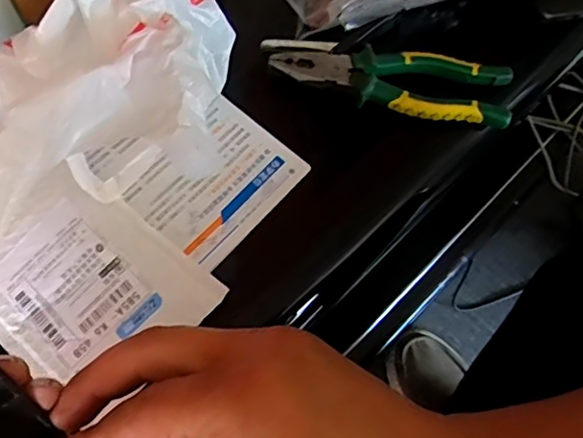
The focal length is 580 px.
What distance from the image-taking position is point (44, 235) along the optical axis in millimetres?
403

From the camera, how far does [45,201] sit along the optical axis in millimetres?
411

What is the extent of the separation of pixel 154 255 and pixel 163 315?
44mm

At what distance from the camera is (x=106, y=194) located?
0.398m

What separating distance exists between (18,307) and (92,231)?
71mm

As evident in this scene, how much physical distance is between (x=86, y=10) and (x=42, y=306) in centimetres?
19.8

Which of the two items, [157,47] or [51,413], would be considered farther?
[157,47]

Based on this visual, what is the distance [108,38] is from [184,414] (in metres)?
0.260

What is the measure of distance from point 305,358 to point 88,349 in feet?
0.785

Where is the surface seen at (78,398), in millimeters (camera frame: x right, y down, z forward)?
(-80, 67, 217)

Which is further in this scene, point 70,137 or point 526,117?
point 526,117

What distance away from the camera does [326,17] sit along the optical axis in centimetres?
45.8

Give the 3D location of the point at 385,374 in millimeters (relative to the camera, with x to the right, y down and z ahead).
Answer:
(125, 205, 770)

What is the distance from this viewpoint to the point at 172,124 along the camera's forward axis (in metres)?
0.316

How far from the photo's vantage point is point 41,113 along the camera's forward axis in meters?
0.306

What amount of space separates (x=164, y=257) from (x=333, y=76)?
0.192 metres

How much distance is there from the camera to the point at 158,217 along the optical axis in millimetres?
425

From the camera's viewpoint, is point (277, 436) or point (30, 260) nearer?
point (277, 436)

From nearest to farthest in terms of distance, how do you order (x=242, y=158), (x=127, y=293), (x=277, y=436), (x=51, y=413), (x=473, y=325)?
(x=277, y=436), (x=51, y=413), (x=127, y=293), (x=242, y=158), (x=473, y=325)

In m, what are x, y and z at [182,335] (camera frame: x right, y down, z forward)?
(-0.039, 0.041, 0.205)

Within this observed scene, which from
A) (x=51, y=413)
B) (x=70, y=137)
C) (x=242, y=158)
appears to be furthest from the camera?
(x=242, y=158)

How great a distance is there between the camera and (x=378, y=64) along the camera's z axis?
45.8 cm

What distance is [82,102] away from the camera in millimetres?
313
